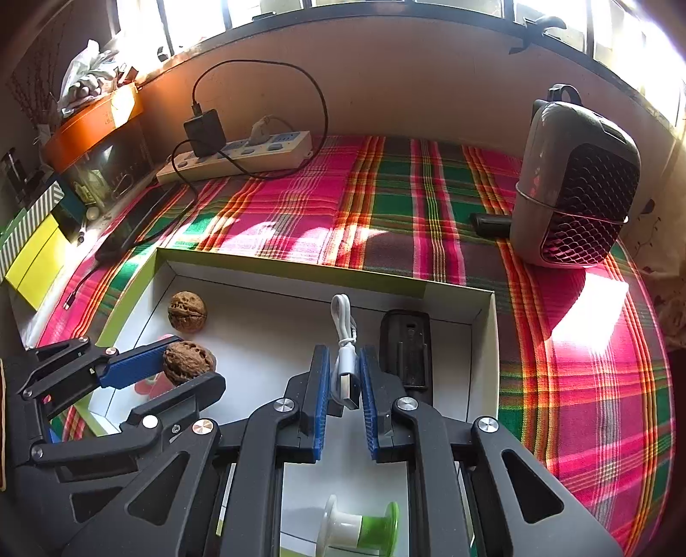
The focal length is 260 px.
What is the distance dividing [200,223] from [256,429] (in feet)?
0.81

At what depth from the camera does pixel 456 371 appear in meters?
0.13

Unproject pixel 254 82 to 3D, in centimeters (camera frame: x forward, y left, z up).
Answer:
(30.9, 13.8, 32.6)

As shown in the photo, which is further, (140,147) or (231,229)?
(140,147)

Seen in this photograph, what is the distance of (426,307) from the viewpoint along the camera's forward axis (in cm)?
14.4

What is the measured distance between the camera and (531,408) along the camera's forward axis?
0.369 feet

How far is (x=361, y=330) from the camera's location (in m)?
0.15

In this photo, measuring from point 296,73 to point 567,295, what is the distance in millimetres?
432

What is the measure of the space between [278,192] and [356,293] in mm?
169

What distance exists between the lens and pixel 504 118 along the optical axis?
265mm

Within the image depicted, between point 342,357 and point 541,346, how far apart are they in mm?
133

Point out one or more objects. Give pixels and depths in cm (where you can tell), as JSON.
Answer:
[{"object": "small heater", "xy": [575, 184]}, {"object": "white cable", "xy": [345, 339]}, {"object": "plaid cloth", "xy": [407, 206], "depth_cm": 23.2}]

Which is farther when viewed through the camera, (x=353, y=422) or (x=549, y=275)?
(x=549, y=275)

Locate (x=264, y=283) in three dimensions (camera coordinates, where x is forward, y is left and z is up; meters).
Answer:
(0.170, 0.051, 0.003)

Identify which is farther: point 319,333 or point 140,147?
point 140,147

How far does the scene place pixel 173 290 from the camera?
19.0cm

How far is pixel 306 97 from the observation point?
0.32 metres

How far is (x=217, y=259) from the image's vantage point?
16.5cm
